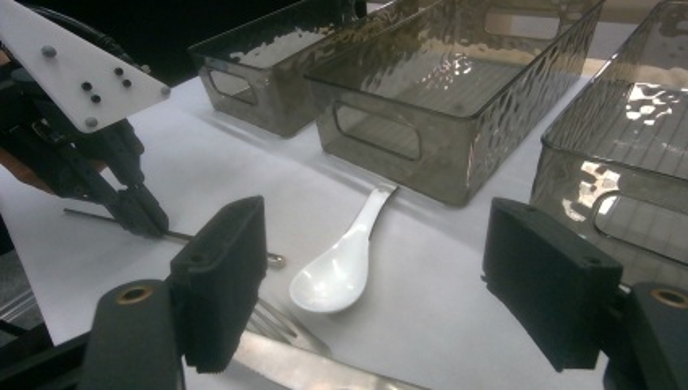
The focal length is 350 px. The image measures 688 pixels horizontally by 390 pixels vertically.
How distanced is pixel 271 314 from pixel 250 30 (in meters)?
0.37

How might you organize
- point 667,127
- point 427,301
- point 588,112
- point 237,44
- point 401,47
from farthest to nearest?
point 237,44, point 401,47, point 667,127, point 588,112, point 427,301

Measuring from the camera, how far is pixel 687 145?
0.27 meters

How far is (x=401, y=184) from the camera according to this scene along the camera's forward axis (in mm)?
287

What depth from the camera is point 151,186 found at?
13.47 inches

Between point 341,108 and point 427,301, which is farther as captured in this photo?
point 341,108

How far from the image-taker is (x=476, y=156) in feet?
0.78

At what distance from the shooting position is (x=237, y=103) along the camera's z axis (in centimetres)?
39.2

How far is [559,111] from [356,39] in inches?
8.62

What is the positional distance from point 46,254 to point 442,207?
1.061ft

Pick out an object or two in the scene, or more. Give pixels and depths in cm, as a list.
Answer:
- fork [284,333]: 20.7 cm
- spoon [338,268]: 23.0 cm

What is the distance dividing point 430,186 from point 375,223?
0.165ft

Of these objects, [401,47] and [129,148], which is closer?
[129,148]

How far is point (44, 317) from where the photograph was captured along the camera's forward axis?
24.1 centimetres

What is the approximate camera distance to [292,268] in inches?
9.55

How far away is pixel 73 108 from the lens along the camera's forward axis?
0.654 feet

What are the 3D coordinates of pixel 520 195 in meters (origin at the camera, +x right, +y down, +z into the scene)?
(0.131, 0.001, 0.262)

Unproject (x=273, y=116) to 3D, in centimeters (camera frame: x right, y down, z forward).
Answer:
(-7.1, -8.0, 35.7)
